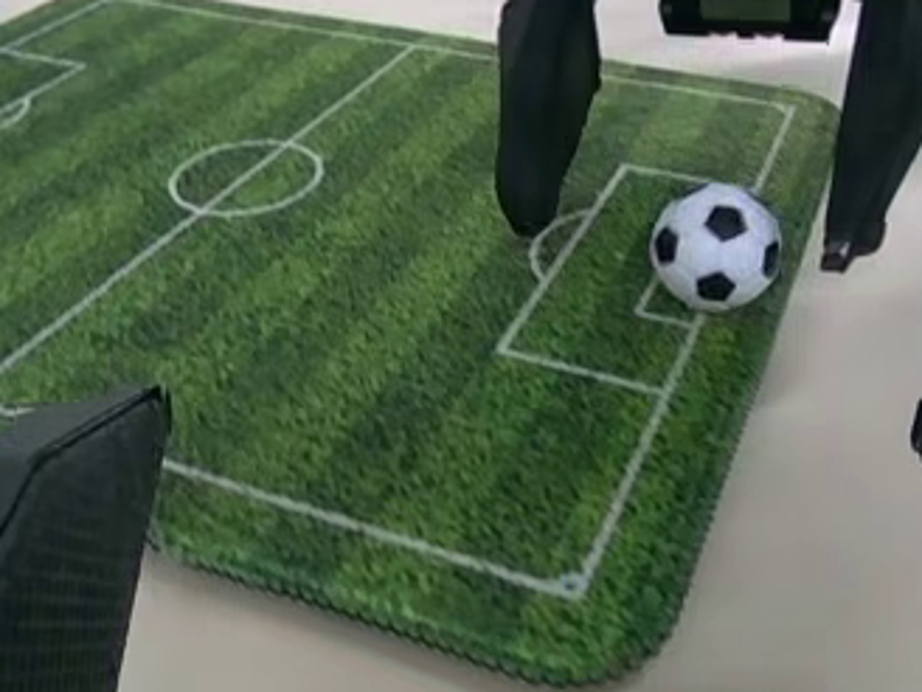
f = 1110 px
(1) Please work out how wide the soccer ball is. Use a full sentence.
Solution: The width across the soccer ball works out to 0.9 inches.
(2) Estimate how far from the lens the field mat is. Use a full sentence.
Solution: The camera's distance to the field mat comes out to 8.0 inches.
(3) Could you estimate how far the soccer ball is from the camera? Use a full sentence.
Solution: The soccer ball has a depth from the camera of 7.5 inches.
